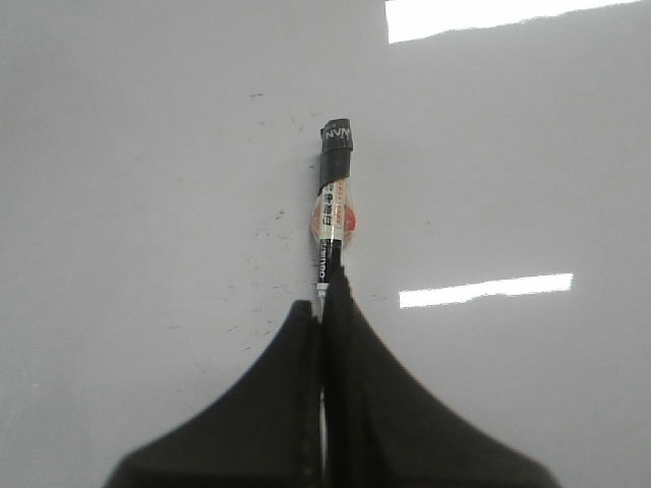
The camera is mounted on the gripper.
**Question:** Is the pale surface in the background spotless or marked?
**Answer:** It is marked with some small dark smudges.

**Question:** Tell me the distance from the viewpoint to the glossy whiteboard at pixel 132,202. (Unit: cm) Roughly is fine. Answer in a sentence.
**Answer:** Relative to the camera, the glossy whiteboard at pixel 132,202 sits at a depth of 36 centimeters.

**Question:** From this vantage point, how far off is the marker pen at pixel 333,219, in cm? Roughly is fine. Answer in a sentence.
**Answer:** From the lens, the marker pen at pixel 333,219 is about 32 centimeters away.

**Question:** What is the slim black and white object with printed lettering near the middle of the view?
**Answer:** It looks like a marker pen.

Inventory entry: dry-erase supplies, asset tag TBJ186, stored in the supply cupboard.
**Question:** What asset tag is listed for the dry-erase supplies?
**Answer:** The asset tag listed is TBJ186.

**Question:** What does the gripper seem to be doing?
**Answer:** Reaching for a marker

